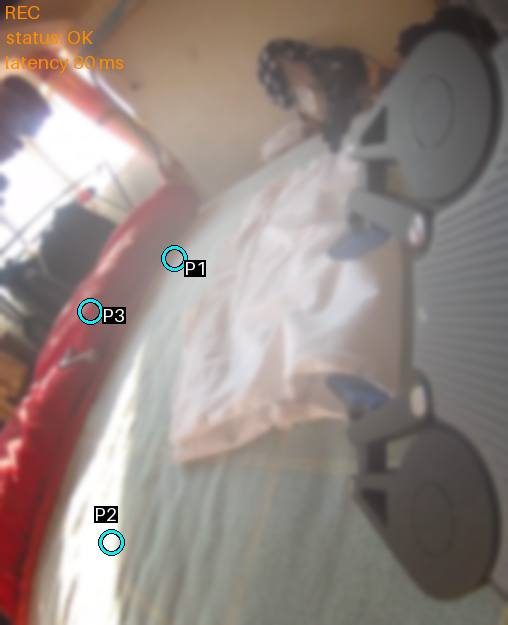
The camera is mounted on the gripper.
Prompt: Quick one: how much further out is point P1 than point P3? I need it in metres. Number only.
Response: 0.133

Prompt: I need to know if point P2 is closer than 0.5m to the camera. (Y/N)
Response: Y

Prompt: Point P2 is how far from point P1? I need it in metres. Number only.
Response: 0.671

